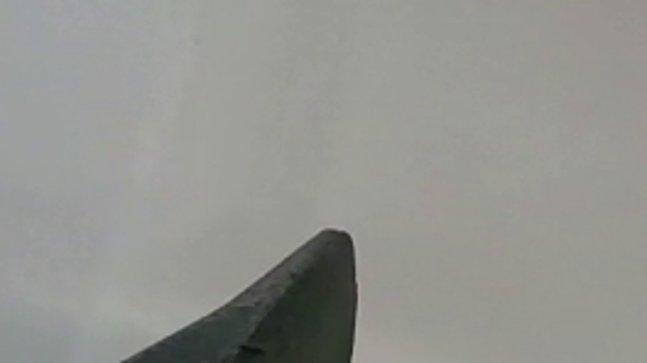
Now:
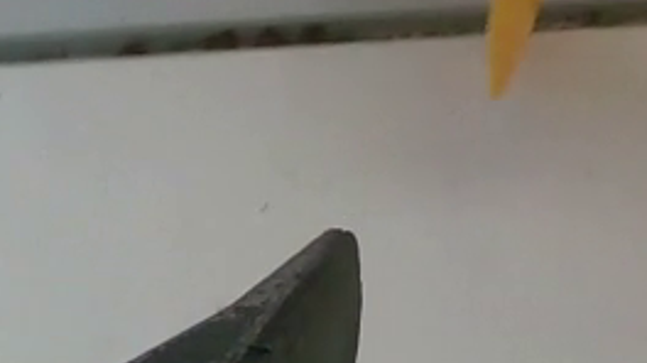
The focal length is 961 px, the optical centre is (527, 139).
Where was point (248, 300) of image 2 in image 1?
on the gripper
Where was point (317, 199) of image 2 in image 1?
out of view
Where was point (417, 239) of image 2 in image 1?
out of view
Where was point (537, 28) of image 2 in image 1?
out of view
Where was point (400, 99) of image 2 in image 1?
out of view
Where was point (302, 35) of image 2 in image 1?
out of view
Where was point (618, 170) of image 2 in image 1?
out of view
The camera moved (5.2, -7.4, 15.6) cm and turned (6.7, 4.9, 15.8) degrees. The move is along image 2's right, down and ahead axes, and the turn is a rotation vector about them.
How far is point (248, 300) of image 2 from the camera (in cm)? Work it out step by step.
Same point in image 1: it moves with the camera, so can't triangulate
Depth by eye ≈ 11.1 cm
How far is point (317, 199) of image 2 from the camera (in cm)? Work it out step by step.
Same point in image 1: out of view, so can't triangulate
Depth by eye ≈ 24.4 cm
